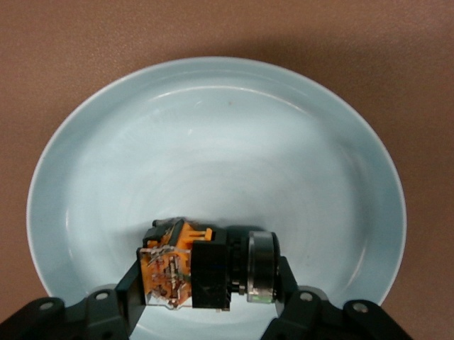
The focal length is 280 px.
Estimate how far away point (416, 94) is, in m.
0.132
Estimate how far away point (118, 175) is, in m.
0.142
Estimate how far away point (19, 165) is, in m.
0.146
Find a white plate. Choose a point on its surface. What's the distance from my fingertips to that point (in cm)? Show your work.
Where the fingertips would meet: pixel (212, 276), depth ≈ 16.4 cm
White plate: pixel (221, 141), depth ≈ 13.6 cm
Forward = object depth - fingertip depth = 13.6 - 16.4 = -2.8 cm
Right of the fingertips ≈ 0.7 cm
Down from the fingertips ≈ -7.8 cm
Total distance = √(forward² + right² + down²) = √((-2.8)² + 0.7² + (-7.8)²) = 8.3 cm
